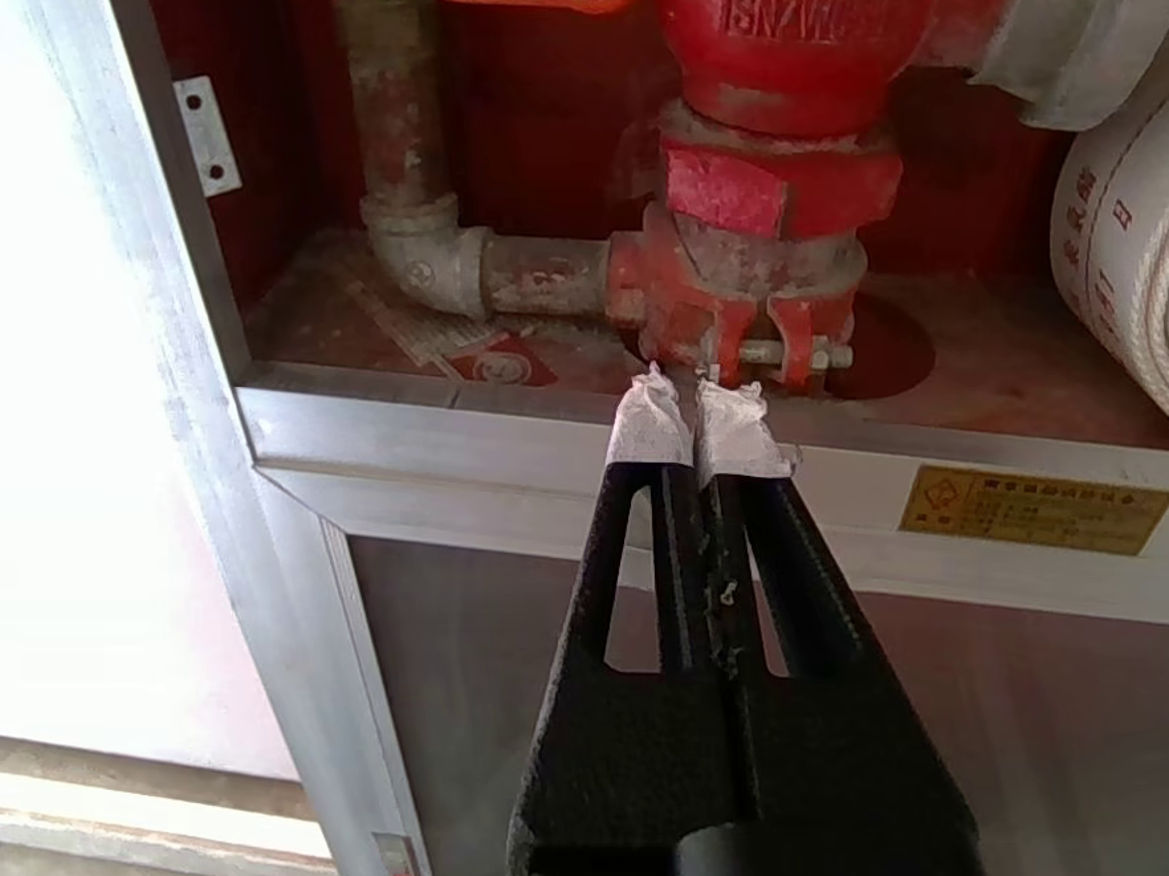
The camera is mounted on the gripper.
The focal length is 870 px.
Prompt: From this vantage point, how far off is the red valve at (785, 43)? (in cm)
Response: 27 cm from the camera.

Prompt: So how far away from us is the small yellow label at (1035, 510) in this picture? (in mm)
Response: 325 mm or so.

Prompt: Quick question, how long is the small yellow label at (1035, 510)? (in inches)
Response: 4 in or so.

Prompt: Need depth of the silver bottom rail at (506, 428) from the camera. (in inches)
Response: I'd say 13 in.

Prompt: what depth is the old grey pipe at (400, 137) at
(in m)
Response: Depth: 0.34 m.

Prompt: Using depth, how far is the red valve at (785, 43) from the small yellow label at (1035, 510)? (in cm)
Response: Around 19 cm.

